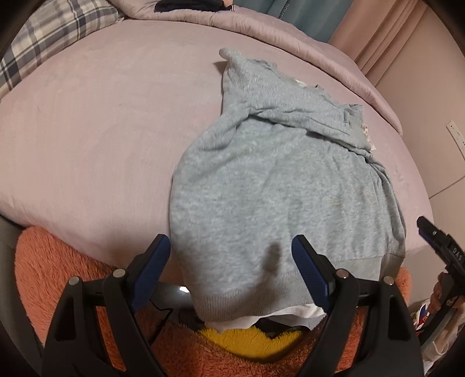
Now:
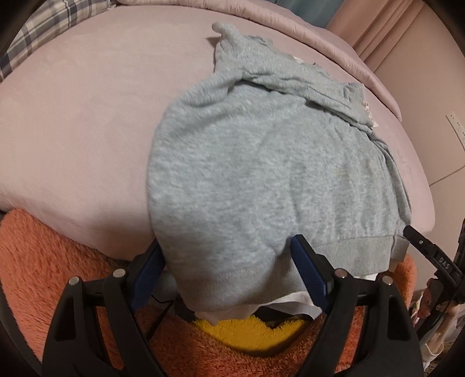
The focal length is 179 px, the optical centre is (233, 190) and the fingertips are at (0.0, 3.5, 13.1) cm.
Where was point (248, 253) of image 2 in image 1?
[252, 276]
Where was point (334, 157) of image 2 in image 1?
[329, 189]
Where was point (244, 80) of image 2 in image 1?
[250, 115]
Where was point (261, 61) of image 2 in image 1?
[266, 92]
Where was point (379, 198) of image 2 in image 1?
[370, 223]
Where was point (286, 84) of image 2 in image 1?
[288, 117]
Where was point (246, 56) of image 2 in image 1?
[252, 89]
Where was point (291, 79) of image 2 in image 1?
[294, 110]
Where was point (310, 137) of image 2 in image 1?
[308, 172]
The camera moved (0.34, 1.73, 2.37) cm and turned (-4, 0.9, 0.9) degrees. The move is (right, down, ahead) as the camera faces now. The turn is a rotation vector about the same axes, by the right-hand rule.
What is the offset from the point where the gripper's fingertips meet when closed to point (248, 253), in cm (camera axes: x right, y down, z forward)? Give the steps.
Match in image 1: (252, 276)
Lens distortion: small
With the camera's turn undone = (252, 276) rotated by (4, -0.9, -0.9) degrees = (250, 261)
Shift in y = 261 - 253 = 8 px, too small to triangulate
Depth by eye ~ 10.0 cm
Right of the camera ~ 0.9 cm
Down from the camera ~ 3.7 cm
From the fingertips = (right, down, depth) - fingertips = (0.9, 3.7, 10.0) - (0.0, 3.5, 13.1) = (0.9, 0.2, -3.1) cm
Is that point where the fingertips would close? maybe
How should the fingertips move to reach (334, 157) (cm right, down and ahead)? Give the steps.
Match in image 1: (329, 189)
Lens distortion: too large to triangulate
Depth by eye ~ 15.8 cm
Right of the camera ~ 10.2 cm
Down from the camera ~ -3.3 cm
From the fingertips = (right, down, depth) - fingertips = (10.2, -3.3, 15.8) - (0.0, 3.5, 13.1) = (10.2, -6.8, 2.7) cm
Is that point where the fingertips would close? no
